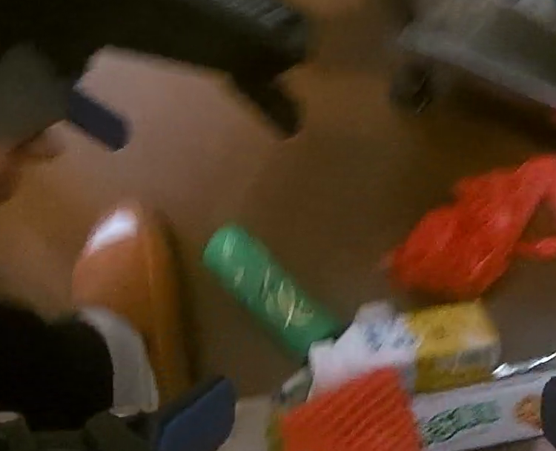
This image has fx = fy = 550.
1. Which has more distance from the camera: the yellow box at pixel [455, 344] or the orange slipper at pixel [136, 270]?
orange slipper
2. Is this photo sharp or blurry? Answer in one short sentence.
The photo is blurry.
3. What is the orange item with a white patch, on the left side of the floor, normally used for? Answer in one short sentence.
It is footwear, normally worn to cover and protect a foot.
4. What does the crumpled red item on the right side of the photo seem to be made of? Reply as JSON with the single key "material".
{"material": "plastic"}
